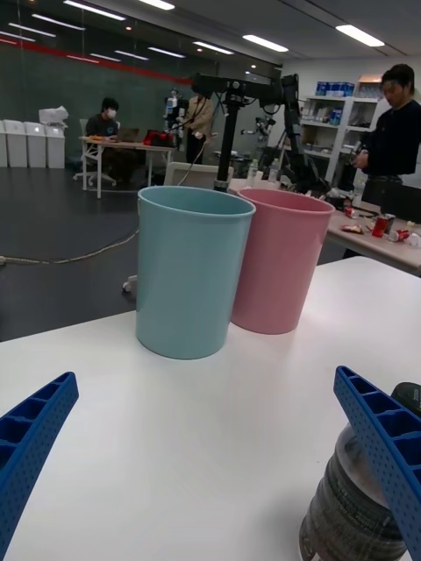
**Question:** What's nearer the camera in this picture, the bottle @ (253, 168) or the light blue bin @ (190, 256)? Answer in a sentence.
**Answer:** Of the bottle @ (253, 168) and the light blue bin @ (190, 256), the one in front from the camera's view is the light blue bin.

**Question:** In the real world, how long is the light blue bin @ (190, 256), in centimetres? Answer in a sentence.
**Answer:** The longest side of the light blue bin @ (190, 256) is approximately 26.6 cm.

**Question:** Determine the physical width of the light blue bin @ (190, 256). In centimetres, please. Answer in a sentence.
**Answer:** The width of the light blue bin @ (190, 256) is 14.3 cm.

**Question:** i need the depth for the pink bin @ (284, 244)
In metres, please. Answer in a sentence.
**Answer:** In camera coordinates, the pink bin @ (284, 244) has a depth of 0.527 m.

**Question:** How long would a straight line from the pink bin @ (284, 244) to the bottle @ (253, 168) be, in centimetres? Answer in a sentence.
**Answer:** From the pink bin @ (284, 244) to the bottle @ (253, 168) it is 228.3 cm.

